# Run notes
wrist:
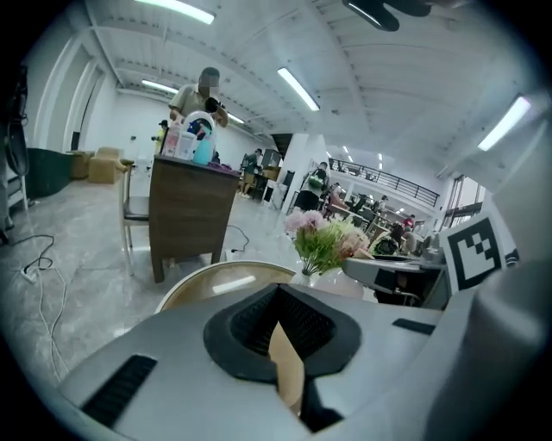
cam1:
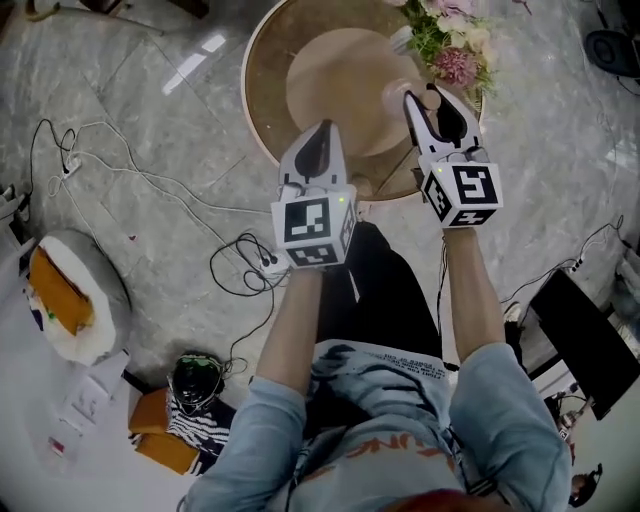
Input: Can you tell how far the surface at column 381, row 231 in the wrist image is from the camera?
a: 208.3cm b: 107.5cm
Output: a
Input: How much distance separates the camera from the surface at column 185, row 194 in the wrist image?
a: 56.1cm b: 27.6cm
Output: a
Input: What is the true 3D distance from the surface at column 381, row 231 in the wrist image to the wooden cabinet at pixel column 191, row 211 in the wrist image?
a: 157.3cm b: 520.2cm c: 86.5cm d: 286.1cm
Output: d
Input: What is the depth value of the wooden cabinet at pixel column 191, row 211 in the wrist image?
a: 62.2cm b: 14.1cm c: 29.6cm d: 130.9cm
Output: a
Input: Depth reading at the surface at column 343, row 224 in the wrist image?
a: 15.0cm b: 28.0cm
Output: b
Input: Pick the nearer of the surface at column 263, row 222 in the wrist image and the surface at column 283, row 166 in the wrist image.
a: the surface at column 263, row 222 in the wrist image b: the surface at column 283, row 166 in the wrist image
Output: a
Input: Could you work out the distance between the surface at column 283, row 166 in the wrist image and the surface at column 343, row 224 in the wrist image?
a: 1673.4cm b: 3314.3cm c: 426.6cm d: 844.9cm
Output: c
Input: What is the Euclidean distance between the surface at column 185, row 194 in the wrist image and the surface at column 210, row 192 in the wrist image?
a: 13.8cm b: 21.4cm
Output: a
